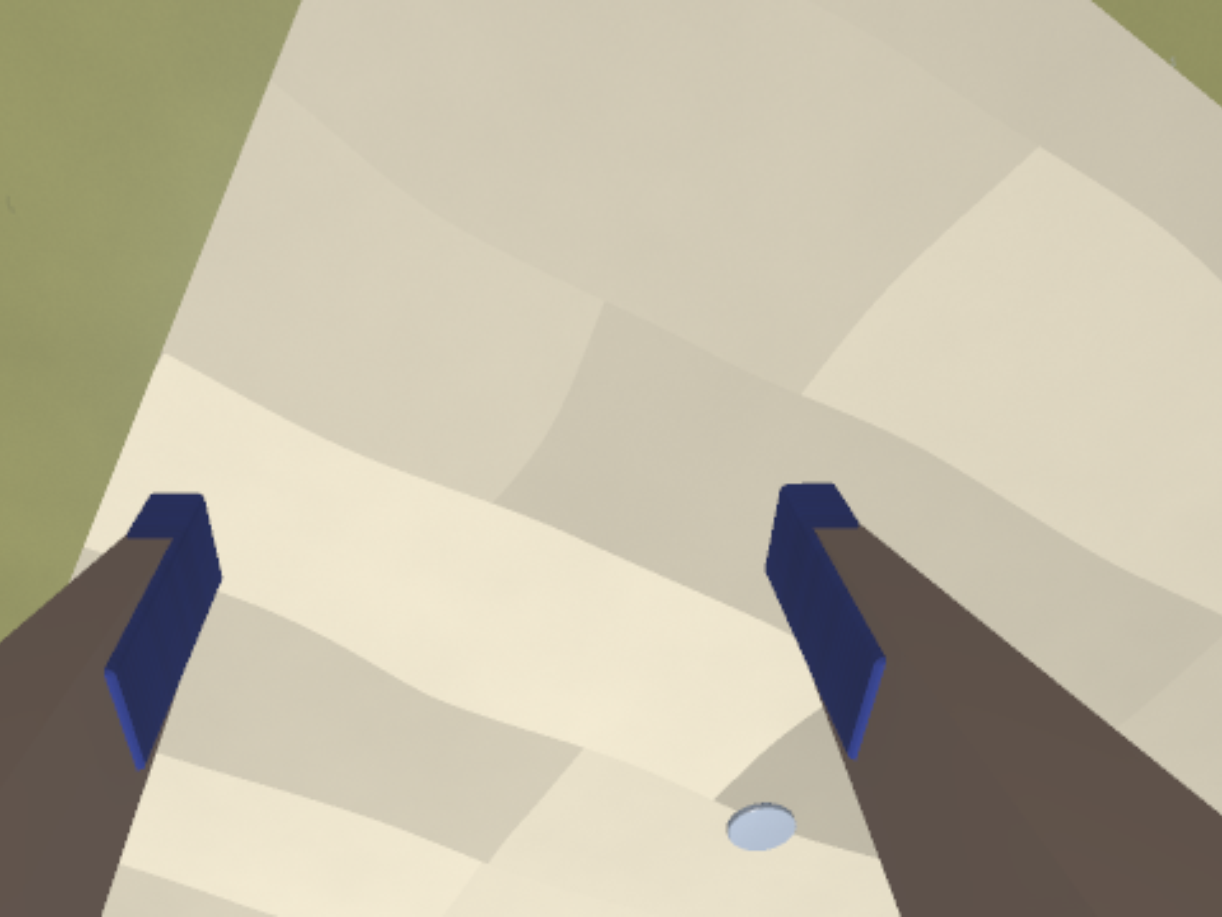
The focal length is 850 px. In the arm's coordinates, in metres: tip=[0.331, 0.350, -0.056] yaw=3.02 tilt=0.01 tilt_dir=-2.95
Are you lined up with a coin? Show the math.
Coin: pixel (762, 826)
Going straight down, the gripper lands at: (489, 426)
Offset right in the image ≈ 0.075 m
Offset up in the image ≈ -0.129 m
Image right, in the arm's axes = (cos(yaw), sin(yaw)) = (cos(3.02), sin(3.02)) = (-0.993, 0.121)
Image up, in the arm's axes = (-sin(yaw), cos(yaw)) = (-0.121, -0.993)
Move = offset right × image right + offset up × image up = 0.075 × (-0.993, 0.121) + (-0.129) × (-0.121, -0.993) = (-0.059, 0.137) m
Goal = tip + move = (0.331, 0.350) + (-0.059, 0.137) = (0.272, 0.487) m
Length of the move = √((-0.059)² + 0.137²) = 0.149 m
Lined up (within 0.02 m)? 0.149 ≥ 0.02, so no
